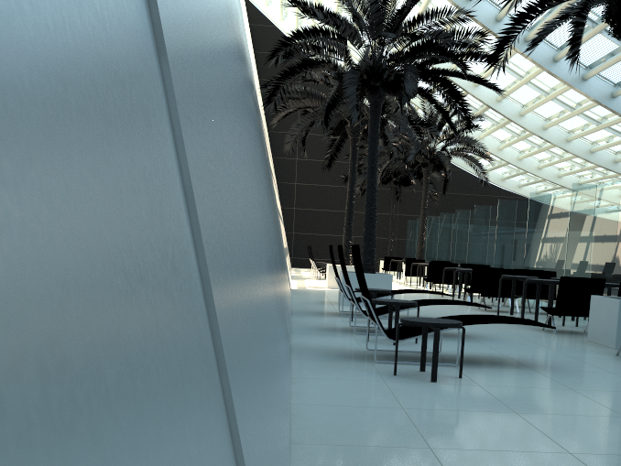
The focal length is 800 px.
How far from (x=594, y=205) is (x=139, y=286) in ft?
52.0

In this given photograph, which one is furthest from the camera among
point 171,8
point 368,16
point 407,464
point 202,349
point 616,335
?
point 368,16

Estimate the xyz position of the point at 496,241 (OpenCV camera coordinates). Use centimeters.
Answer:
(503, 22, 2150)

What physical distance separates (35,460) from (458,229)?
27088 millimetres

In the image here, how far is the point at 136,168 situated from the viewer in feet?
4.28

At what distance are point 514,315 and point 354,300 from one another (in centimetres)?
564

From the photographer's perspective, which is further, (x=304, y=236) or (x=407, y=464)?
(x=304, y=236)

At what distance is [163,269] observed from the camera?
4.51 feet

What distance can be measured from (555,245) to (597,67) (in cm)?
596

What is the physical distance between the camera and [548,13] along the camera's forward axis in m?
21.0

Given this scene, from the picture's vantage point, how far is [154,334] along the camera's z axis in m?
1.18

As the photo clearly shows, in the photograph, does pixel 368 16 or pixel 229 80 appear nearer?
pixel 229 80

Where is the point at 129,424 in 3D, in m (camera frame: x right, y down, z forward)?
(-0.21, 0.22, 0.92)

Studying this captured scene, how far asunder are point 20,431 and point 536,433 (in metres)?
4.76

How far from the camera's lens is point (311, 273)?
32.5 metres

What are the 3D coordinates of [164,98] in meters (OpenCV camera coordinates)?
(-0.32, -0.29, 1.85)

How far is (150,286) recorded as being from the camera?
4.02 ft

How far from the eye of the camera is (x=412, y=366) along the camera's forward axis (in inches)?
301

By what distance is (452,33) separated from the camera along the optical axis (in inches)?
612

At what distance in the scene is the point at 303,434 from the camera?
4.62m

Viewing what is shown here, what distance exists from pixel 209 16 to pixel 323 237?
121 ft

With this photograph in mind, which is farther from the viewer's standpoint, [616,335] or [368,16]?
[368,16]

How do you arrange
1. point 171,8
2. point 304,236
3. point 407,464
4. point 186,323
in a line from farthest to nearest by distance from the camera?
point 304,236
point 407,464
point 171,8
point 186,323
